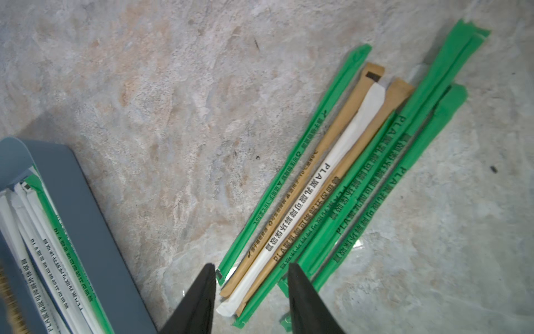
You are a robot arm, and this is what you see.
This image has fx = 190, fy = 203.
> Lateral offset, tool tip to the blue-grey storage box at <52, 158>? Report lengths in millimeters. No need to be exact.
211 to the left
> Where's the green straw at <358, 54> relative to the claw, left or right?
right
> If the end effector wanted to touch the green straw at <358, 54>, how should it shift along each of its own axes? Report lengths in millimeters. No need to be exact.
76 to the right; 96 up; 104 forward
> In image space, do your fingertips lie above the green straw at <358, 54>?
no
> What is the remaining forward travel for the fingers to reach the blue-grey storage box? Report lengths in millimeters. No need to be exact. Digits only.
109
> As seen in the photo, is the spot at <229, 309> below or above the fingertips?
below
